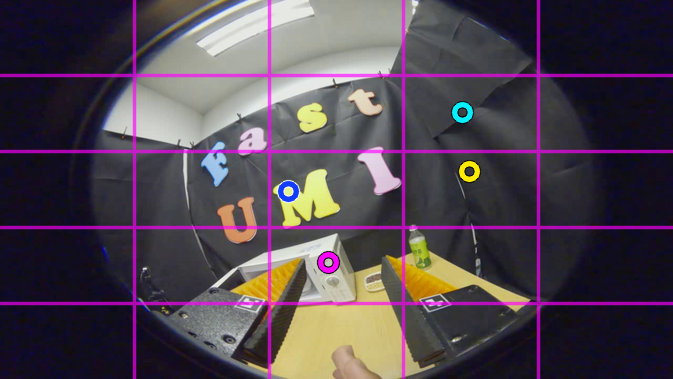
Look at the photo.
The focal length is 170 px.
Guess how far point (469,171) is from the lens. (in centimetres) 68.4
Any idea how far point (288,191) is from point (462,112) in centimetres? 104.8
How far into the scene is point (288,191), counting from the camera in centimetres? 95.4
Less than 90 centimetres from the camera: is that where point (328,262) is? Yes
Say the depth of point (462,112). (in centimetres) 54.0
